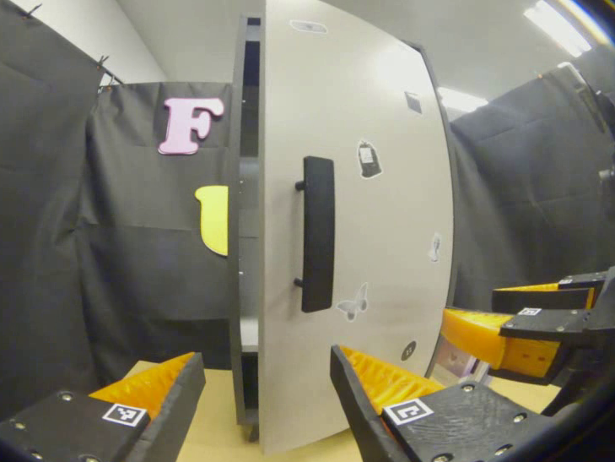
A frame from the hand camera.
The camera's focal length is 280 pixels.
camera range to pixel column 175, row 113 (meters): 0.995
camera range gap pixel column 218, row 366 over pixel column 444, row 293 (meters): 0.517
sensor-to-pixel column 135, row 201 distance (meters): 0.881
nearer the camera, pixel column 427, row 252 or pixel column 128, row 332: pixel column 427, row 252
pixel column 66, row 251 z-depth (meters): 0.703
